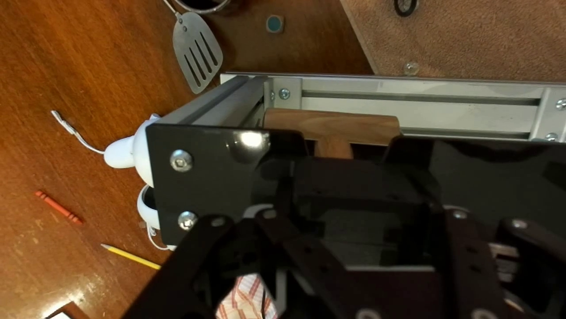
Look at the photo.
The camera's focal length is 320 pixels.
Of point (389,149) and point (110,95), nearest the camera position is point (389,149).
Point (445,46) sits 39.1cm from the camera.
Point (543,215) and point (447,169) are 6.2cm apart.
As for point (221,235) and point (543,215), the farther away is point (543,215).
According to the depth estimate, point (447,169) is 17.6cm from the camera.
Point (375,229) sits 13.7cm from the camera.
